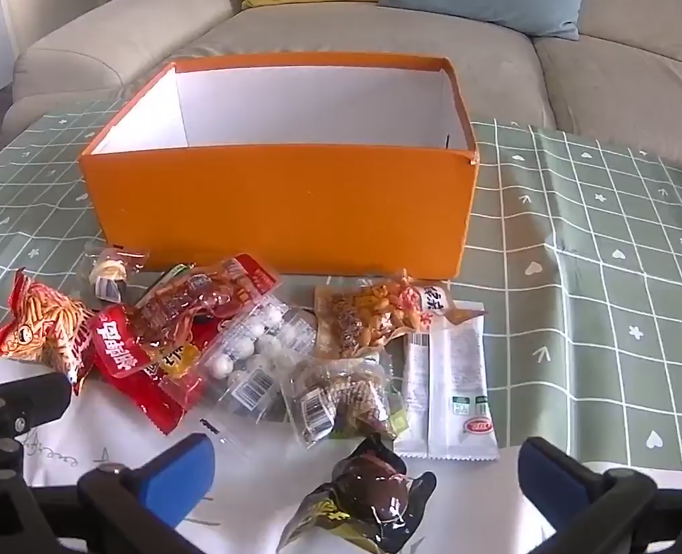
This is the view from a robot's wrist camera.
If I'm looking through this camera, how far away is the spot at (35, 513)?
64mm

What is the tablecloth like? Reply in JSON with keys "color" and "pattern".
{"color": "green", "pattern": "white grid with hearts, stars and arrows"}

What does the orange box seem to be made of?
It seems to be made of cardboard.

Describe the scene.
An open orange box with a white interior sits on a table, with a pile of assorted packaged snacks in front of it. The table has a green patterned cloth, and a beige sofa with cushions is behind it. Black gripper parts with blue pads show at the lower edges of the photo.

